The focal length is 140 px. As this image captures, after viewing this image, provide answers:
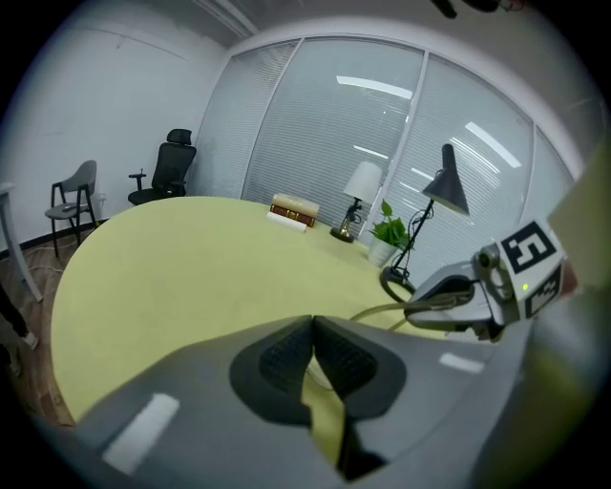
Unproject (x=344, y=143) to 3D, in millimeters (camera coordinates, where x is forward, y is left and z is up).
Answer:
(835, -237, 664)

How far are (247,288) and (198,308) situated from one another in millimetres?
80

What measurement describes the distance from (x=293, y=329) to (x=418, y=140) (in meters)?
1.150

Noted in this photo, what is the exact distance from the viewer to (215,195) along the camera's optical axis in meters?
1.381

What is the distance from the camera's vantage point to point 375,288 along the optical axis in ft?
1.146

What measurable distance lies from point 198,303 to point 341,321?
18.5 cm

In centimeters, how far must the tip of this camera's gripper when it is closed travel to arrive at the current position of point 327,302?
15.1

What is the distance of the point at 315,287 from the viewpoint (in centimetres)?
27.7

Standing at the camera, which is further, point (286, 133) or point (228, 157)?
point (228, 157)

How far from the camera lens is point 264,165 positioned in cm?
108.0

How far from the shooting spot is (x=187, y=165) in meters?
1.264

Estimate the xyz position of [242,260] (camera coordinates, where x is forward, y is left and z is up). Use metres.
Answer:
(0.277, 0.134, -0.036)

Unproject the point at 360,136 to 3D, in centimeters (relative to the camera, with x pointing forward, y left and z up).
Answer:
(78.5, -33.9, 70.1)

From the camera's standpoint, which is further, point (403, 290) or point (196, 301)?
point (403, 290)

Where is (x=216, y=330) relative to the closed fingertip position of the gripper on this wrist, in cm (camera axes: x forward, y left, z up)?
(2.6, 11.6, -5.0)

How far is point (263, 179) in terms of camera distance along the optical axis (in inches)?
43.85

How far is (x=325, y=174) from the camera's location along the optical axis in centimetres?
93.0

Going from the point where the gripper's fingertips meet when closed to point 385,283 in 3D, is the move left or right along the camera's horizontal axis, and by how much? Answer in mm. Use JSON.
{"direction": "right", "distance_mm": 211}

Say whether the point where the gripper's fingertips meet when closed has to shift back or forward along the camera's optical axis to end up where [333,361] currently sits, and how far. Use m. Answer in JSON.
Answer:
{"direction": "back", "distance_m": 0.036}

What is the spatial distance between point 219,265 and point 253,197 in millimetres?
1096

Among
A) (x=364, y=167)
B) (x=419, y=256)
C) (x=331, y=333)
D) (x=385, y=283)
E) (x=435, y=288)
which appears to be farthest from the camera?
(x=419, y=256)

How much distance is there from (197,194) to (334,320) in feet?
7.029

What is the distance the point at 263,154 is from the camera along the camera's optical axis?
1063 mm

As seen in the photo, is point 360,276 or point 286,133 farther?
point 286,133

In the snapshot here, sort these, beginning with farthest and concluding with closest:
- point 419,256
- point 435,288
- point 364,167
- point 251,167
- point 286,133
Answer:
point 251,167 → point 286,133 → point 419,256 → point 364,167 → point 435,288

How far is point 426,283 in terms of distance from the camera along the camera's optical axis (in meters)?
0.164

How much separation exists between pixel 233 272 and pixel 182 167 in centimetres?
191.7
